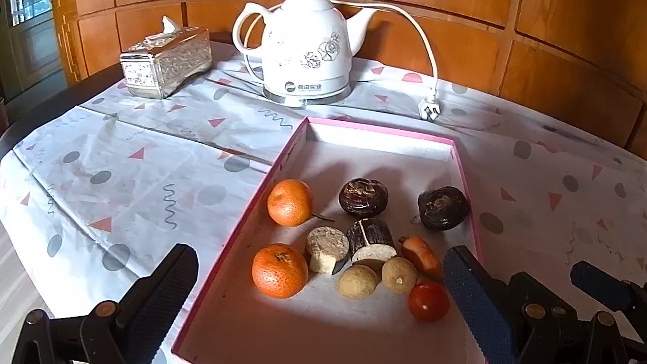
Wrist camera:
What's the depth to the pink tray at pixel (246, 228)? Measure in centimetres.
22.6 cm

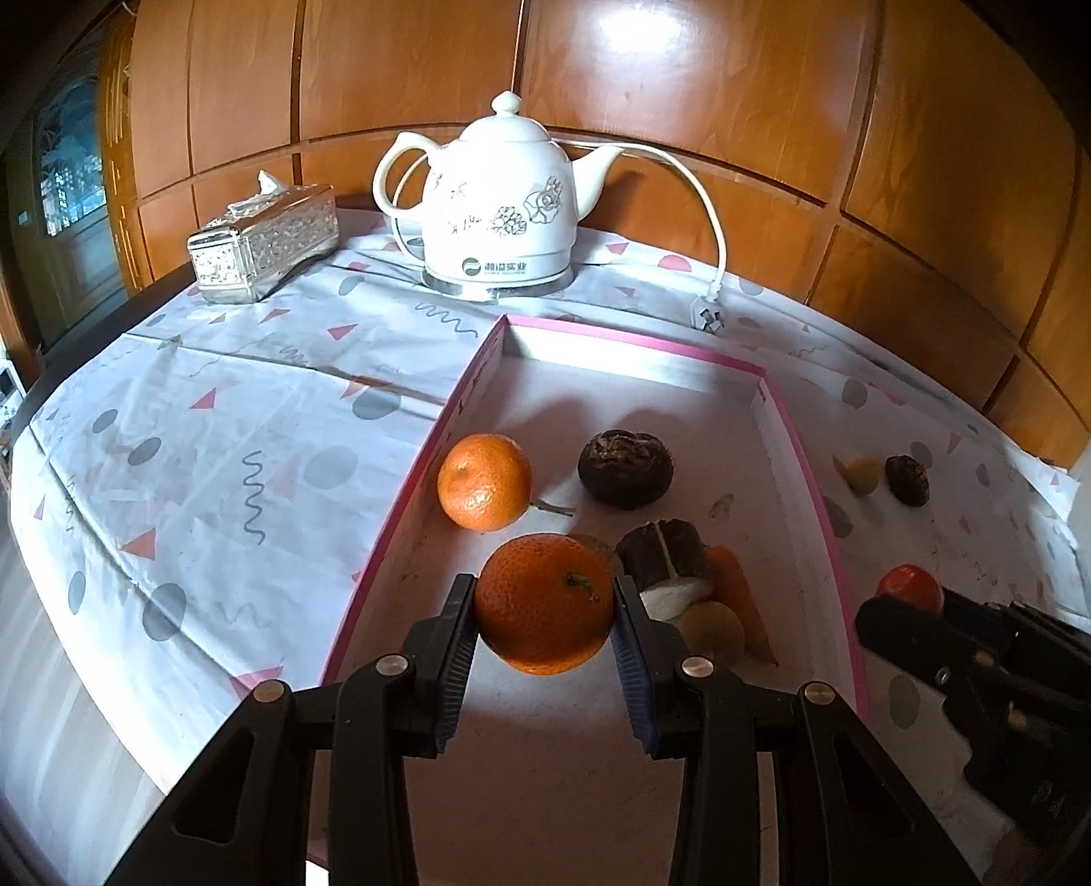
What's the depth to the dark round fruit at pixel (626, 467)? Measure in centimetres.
18.5 cm

